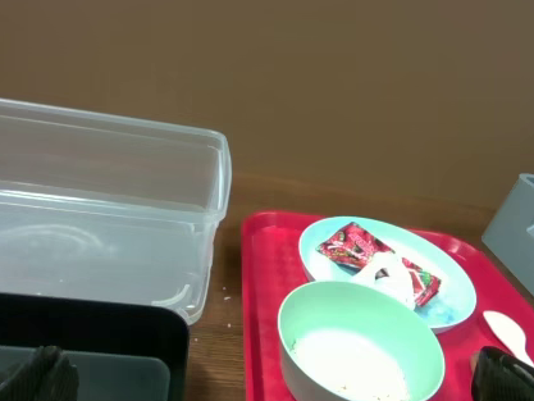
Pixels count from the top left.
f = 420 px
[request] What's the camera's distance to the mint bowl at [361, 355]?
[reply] roughly 0.333 m
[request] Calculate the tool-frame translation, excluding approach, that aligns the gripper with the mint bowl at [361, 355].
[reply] 0.070 m right, 0.171 m down
